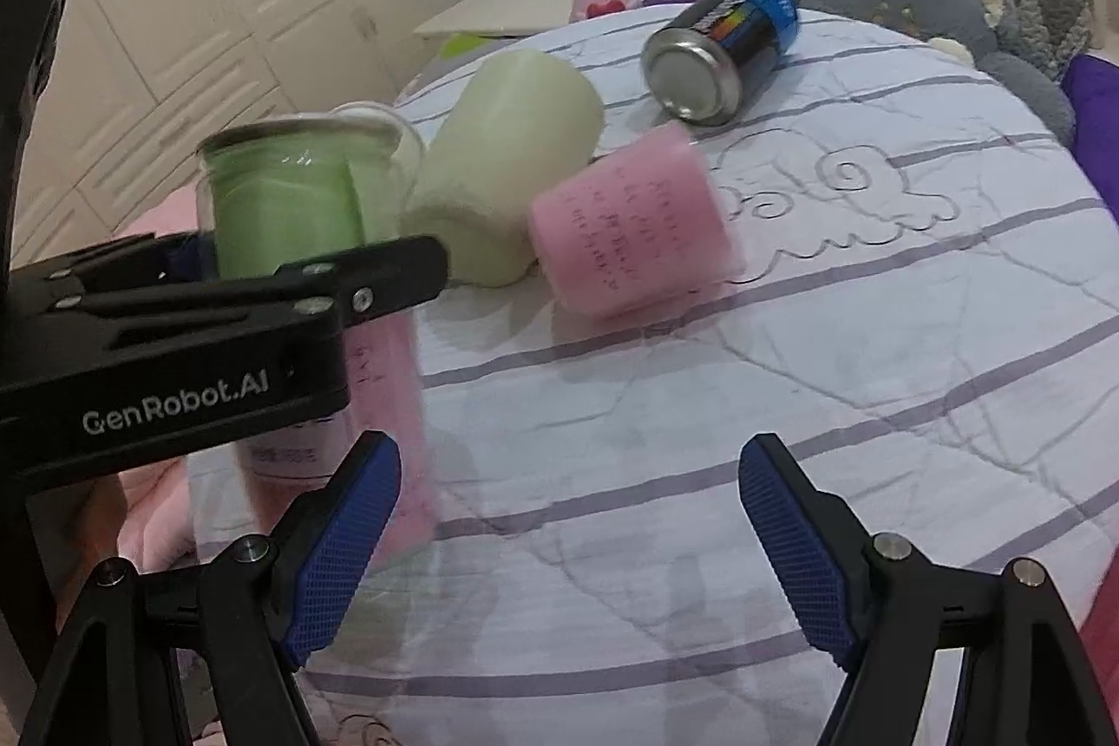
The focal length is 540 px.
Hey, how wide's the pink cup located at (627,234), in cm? about 6.8 centimetres
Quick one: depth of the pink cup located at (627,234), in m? about 0.188 metres
